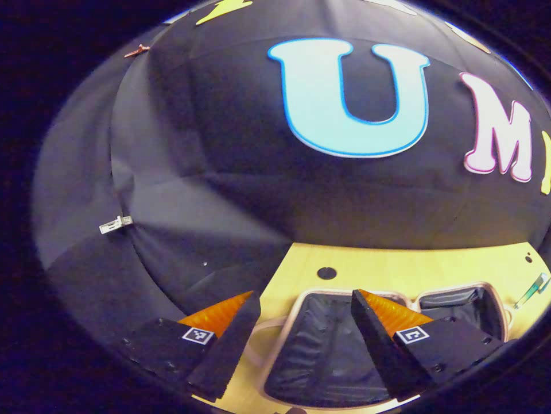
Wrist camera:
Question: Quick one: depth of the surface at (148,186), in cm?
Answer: That's 41.2 cm.

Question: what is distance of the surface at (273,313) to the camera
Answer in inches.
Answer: The surface at (273,313) sits about 13.7 in away.

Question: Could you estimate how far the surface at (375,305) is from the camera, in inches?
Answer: Looks like 3.8 in.

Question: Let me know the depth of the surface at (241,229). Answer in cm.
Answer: Depth: 54.0 cm.

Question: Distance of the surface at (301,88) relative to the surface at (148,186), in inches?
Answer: It's about 17.8 in.

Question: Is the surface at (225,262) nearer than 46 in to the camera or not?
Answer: yep

